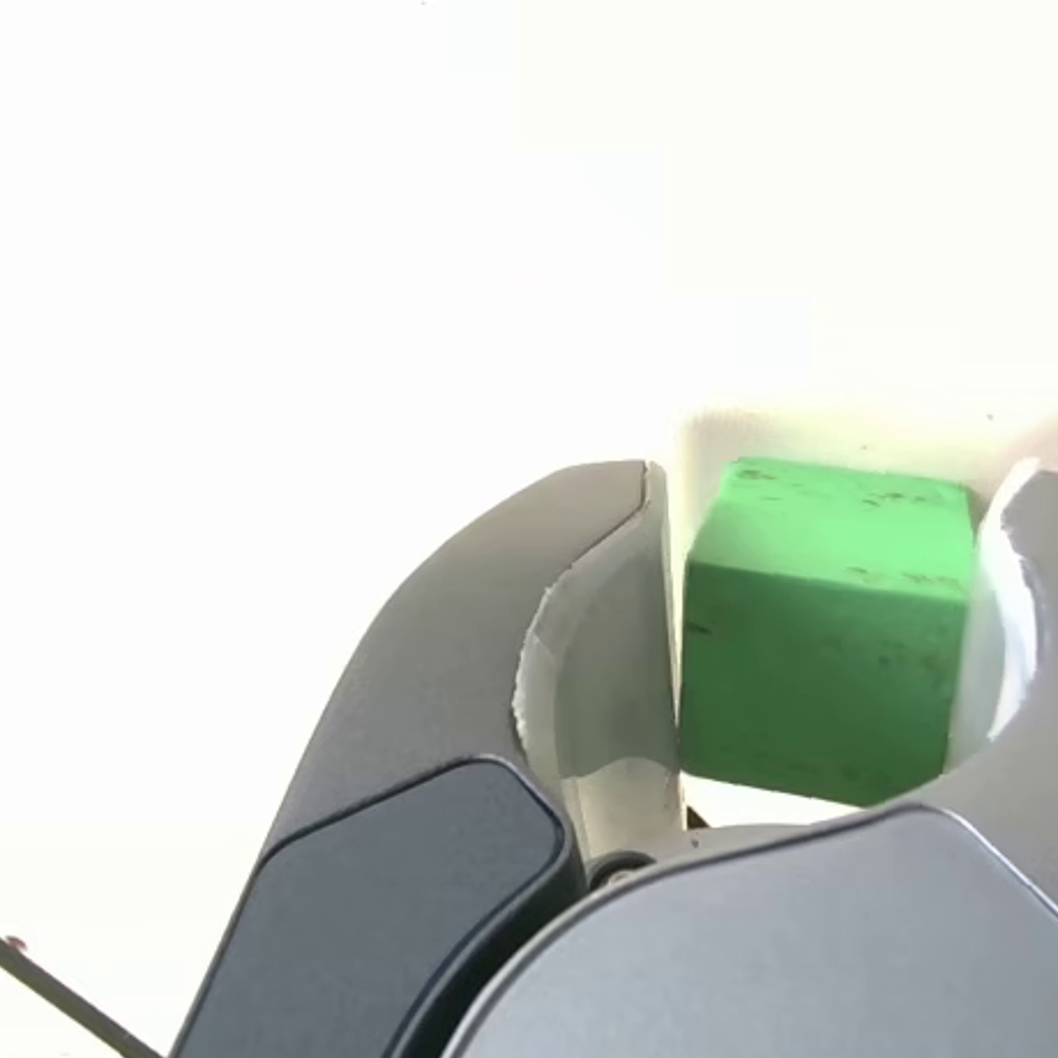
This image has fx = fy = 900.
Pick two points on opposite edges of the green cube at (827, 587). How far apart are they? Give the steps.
True span: about 5.2 cm
Edges: (800, 793), (844, 469)
Apparent span = sqrt((844 - 800)^2 + (793 - 469)^2) = 327 px
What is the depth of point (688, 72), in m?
0.130
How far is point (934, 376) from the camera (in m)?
0.143
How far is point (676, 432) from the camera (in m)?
0.158
